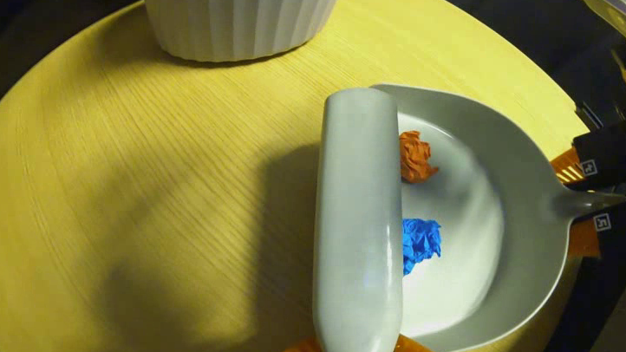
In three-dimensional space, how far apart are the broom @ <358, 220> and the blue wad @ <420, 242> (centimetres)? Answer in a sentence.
The distance separating the broom @ <358, 220> and the blue wad @ <420, 242> is roughly 8.4 cm.
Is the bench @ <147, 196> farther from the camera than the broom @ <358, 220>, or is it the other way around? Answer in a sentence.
Out of the bench @ <147, 196> and the broom @ <358, 220>, the one further from the camera is the bench.
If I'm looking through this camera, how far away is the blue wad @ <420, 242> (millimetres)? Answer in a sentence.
The camera is separated from the blue wad @ <420, 242> by 162 mm.
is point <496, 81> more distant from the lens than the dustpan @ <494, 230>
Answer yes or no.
yes
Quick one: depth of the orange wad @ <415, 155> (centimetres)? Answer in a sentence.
Along the camera's viewing axis, the orange wad @ <415, 155> is 18.8 cm out.
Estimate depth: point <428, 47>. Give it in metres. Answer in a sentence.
Relative to the camera, point <428, 47> sits at a depth of 0.289 m.
